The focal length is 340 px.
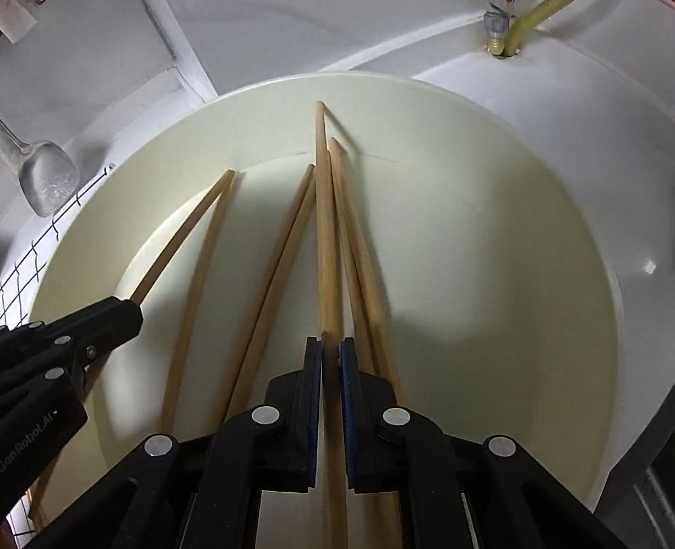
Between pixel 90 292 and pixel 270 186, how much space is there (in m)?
0.14

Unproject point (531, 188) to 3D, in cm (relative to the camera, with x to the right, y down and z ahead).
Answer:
(8.2, -3.6, 12.3)

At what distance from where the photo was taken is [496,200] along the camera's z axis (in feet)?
0.49

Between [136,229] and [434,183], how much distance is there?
0.657ft

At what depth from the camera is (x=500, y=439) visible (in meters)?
0.07

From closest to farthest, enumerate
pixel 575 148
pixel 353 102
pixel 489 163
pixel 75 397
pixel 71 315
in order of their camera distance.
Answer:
pixel 75 397 → pixel 71 315 → pixel 489 163 → pixel 353 102 → pixel 575 148

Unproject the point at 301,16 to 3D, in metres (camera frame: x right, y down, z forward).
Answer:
(-0.026, -0.193, 0.199)

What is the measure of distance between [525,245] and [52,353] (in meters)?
0.20

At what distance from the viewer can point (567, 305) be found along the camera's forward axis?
0.360ft

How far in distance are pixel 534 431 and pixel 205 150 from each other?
0.25 m

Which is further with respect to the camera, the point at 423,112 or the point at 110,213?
the point at 110,213

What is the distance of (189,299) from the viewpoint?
185 millimetres

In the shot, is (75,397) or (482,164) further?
(482,164)

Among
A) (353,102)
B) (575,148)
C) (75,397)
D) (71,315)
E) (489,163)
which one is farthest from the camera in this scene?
(575,148)

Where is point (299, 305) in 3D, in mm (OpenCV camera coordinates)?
(-19, 16, 169)

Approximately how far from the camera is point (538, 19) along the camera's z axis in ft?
0.66

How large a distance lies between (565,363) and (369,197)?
0.14m

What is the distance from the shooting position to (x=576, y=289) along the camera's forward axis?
104 millimetres

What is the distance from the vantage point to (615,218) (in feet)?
0.57

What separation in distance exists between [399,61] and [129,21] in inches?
14.18

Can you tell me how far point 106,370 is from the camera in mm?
177

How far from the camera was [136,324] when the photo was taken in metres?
0.14
